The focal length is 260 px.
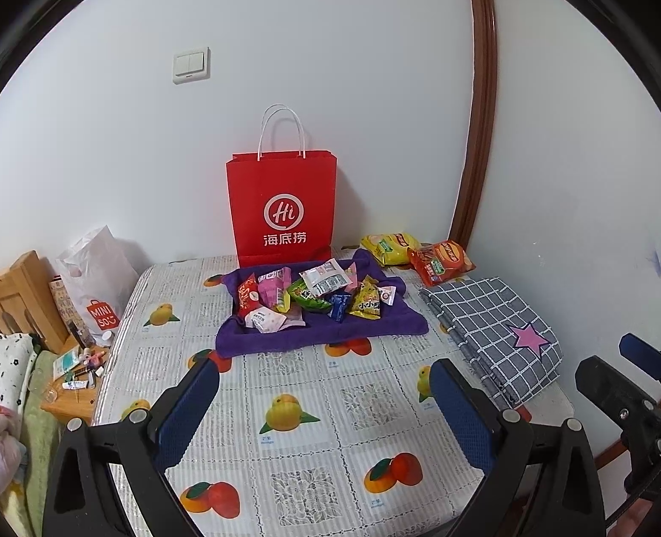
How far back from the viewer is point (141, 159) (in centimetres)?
47.7

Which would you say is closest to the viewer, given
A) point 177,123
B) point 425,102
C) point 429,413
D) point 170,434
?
point 170,434

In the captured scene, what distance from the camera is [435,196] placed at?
76.6 cm

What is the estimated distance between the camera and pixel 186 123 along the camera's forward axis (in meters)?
0.474

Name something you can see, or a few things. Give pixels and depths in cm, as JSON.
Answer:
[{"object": "purple towel", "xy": [320, 332], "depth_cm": 43.5}, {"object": "red chip bag", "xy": [441, 261], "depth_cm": 63.2}, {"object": "folded grey checked cloth", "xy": [495, 328], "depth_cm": 46.8}, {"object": "yellow chip bag", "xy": [388, 246], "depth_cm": 67.0}, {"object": "fruit-print tablecloth", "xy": [295, 459], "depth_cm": 27.2}, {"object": "white plastic bag", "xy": [99, 289], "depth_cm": 45.9}]

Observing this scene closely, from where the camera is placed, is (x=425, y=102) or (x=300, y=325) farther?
(x=425, y=102)

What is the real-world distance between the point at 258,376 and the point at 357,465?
209 millimetres

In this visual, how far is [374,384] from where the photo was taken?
38.7cm

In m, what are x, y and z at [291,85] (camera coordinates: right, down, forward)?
(-0.088, -0.431, 0.497)

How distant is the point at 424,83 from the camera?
1.816 feet

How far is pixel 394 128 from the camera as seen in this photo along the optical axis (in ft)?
2.024

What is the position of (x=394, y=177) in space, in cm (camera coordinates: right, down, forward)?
(18.2, -26.2, 69.8)

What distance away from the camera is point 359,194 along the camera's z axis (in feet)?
2.298

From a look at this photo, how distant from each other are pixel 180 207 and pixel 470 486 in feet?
2.705

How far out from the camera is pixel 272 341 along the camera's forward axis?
417 millimetres

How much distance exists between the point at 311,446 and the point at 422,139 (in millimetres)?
767

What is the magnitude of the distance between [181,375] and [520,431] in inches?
17.96

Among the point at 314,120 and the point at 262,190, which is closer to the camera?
the point at 262,190
